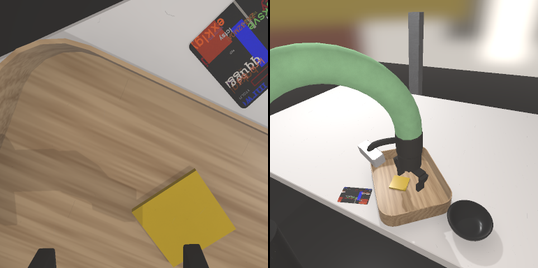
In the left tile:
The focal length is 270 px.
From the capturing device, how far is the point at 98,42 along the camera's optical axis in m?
0.163

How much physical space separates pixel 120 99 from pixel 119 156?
3.7 cm

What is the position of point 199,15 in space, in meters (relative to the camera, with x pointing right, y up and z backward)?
(0.039, 0.070, -0.160)

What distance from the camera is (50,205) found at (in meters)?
0.181

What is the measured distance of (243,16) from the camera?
0.524 ft

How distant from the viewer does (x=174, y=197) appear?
6.90 inches

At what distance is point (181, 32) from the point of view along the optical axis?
16.2 centimetres

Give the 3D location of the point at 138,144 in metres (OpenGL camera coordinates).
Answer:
(0.003, -0.007, -0.173)

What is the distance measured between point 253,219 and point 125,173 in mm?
93

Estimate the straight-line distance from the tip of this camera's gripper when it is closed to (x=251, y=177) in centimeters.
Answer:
9.9

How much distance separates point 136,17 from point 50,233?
0.491 ft

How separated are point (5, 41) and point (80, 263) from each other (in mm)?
954

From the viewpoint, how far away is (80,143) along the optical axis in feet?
0.566

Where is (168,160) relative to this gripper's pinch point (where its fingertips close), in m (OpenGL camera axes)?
(0.030, 0.054, -0.029)

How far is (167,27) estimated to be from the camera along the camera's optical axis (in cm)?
16.2

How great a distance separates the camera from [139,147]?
17.3 centimetres

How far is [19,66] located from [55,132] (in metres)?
0.047

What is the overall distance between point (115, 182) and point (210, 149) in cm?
6.5

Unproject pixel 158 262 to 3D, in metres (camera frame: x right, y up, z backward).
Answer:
(0.017, -0.090, -0.190)

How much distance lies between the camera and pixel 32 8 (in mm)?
926
